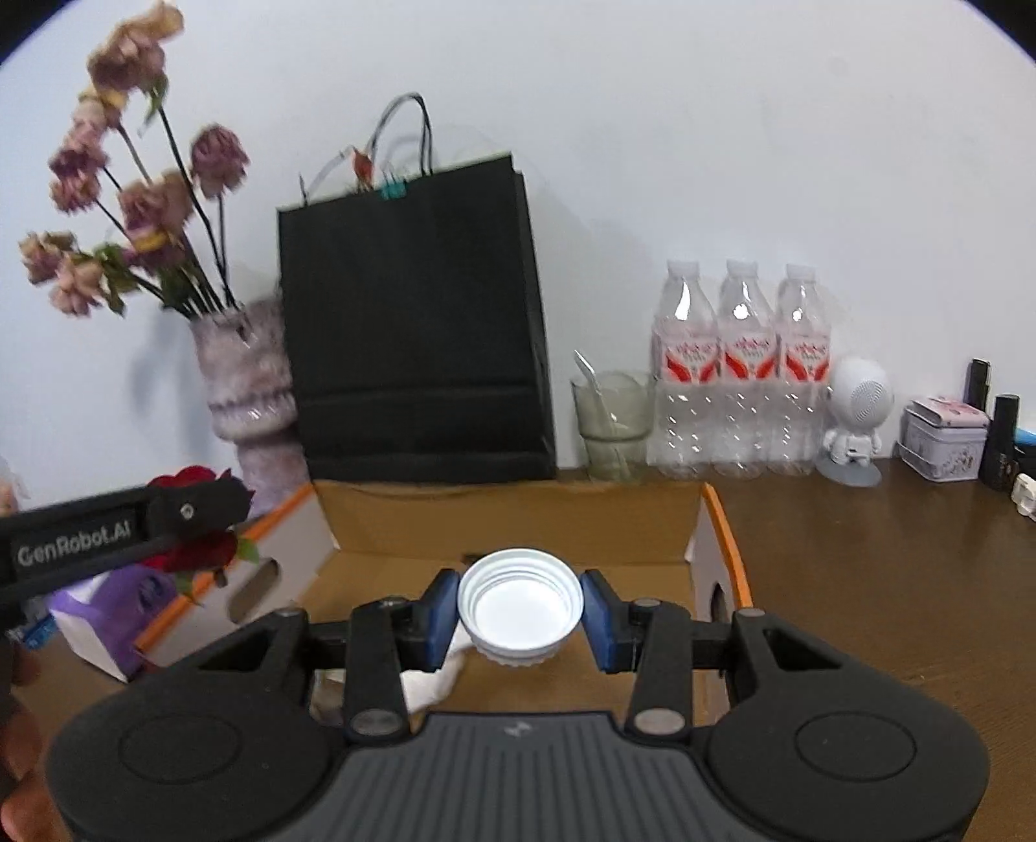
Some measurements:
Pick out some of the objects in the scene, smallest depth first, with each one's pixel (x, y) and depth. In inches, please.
dried pink flower: [219, 160], 11.7 in
dried pink flower: [165, 204], 11.8 in
open cardboard box: [673, 542], 13.8 in
clear plastic bottle: [803, 326], 16.0 in
black paper bag: [416, 338], 16.3 in
clear plastic bottle: [748, 345], 16.5 in
clear plastic bottle: [686, 349], 17.0 in
marbled flower vase: [245, 367], 17.6 in
glass cup: [615, 421], 18.6 in

